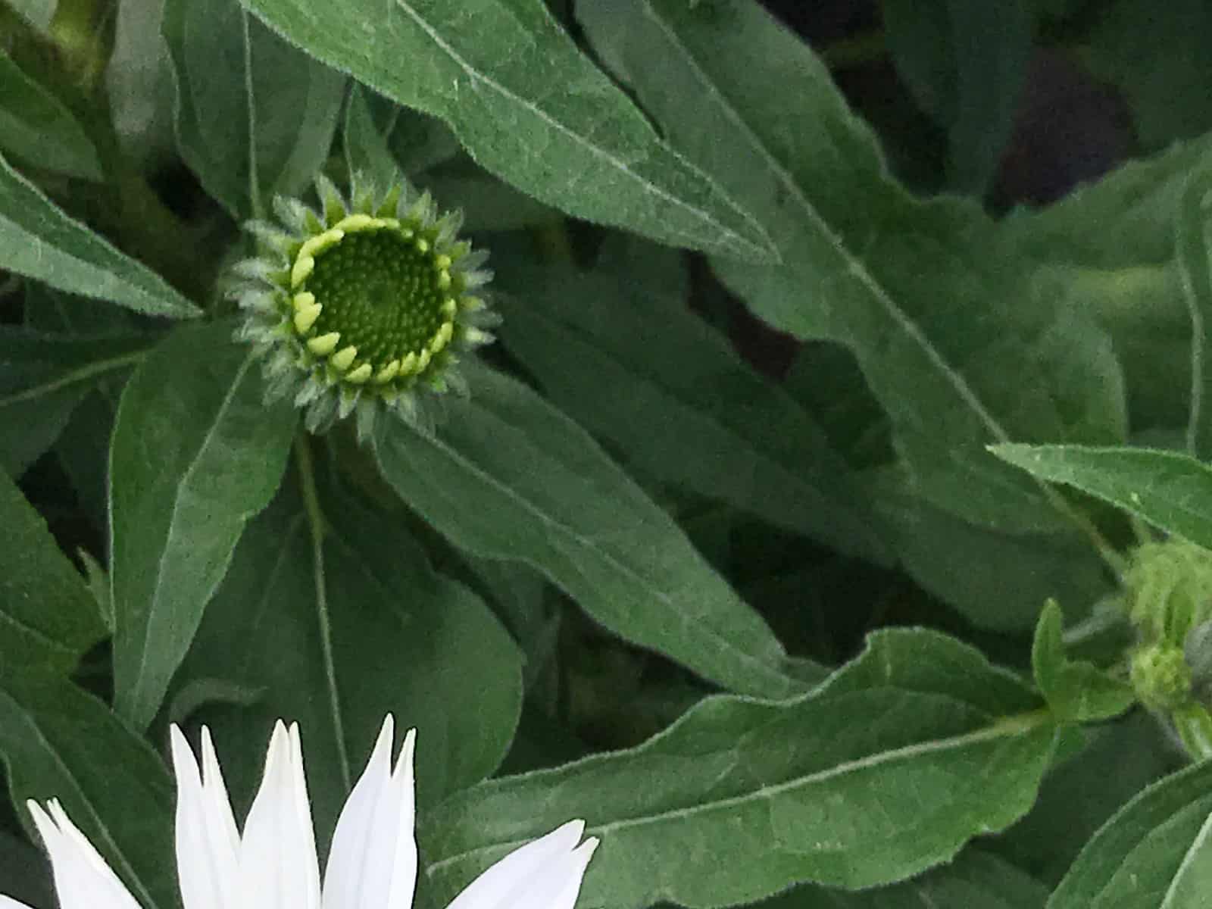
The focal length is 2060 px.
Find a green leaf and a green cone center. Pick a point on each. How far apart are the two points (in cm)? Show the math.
Green leaf: pixel (579, 530), depth: about 25.9 cm
Green cone center: pixel (377, 295), depth: about 23.7 cm
Offset in the image plane: about 3.6 cm
Depth offset = 25.9 - 23.7 = 2.2 cm
Straight-line distance = sqrt(offset in the image plane^2 + depth offset^2) = sqrt(3.6^2 + 2.2^2) = 4.2 cm
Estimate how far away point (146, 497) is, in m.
0.236
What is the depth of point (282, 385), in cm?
24.3
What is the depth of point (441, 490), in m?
0.261
